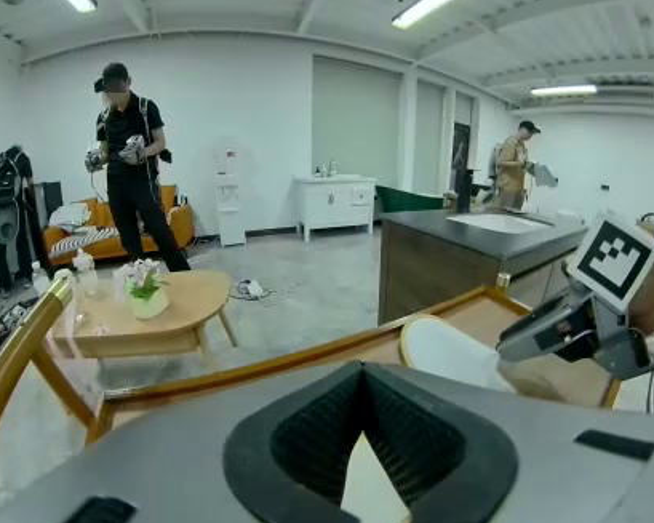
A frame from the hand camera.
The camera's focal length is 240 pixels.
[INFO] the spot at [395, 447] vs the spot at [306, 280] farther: The spot at [306, 280].
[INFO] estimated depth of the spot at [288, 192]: 3.17 m.
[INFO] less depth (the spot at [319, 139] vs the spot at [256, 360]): The spot at [256, 360].
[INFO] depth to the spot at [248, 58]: 2.40 m.
